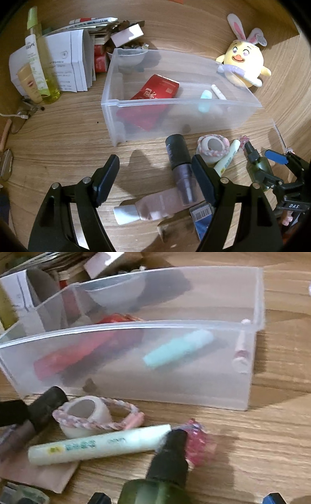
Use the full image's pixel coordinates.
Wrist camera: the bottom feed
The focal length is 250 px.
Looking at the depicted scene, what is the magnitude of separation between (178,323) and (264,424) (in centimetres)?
9.2

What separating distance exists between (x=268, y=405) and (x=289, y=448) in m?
0.043

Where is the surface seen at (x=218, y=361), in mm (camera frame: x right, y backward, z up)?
(40, -156, 11)

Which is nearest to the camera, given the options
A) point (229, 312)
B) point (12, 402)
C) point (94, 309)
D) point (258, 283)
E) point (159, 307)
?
point (12, 402)

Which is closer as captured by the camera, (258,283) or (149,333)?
(149,333)

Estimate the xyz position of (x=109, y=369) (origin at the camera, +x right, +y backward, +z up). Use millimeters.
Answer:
(-37, -197, 8)

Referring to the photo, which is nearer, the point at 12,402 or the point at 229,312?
the point at 12,402

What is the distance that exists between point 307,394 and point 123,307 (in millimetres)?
255

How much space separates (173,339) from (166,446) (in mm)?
66

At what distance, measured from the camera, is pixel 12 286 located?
1.119 ft

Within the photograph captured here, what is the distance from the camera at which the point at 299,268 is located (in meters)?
0.326

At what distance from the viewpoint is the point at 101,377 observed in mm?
207

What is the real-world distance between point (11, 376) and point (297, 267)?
0.428 m

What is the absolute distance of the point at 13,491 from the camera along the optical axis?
0.154 meters

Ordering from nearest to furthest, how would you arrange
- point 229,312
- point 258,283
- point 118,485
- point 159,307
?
point 118,485 < point 258,283 < point 229,312 < point 159,307

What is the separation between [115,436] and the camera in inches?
6.33

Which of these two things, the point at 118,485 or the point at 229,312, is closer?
the point at 118,485

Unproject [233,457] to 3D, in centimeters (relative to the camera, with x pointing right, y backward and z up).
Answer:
(5.0, -14.8, -5.0)

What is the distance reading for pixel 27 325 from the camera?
0.267m

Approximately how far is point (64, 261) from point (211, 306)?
0.243 meters

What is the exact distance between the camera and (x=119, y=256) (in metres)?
0.355

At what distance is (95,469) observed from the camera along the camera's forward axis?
0.540 ft

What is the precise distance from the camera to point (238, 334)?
0.137 meters
